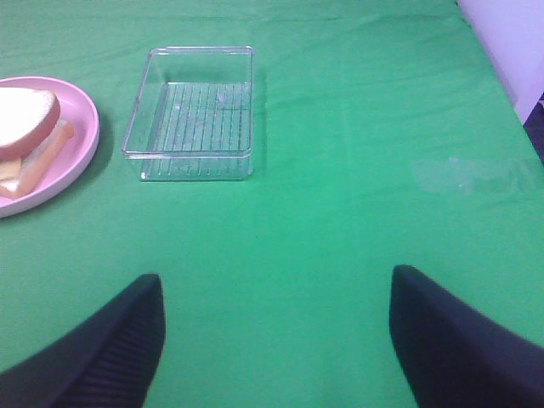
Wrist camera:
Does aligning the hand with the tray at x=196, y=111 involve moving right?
No
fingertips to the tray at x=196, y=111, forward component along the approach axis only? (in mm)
439 millimetres
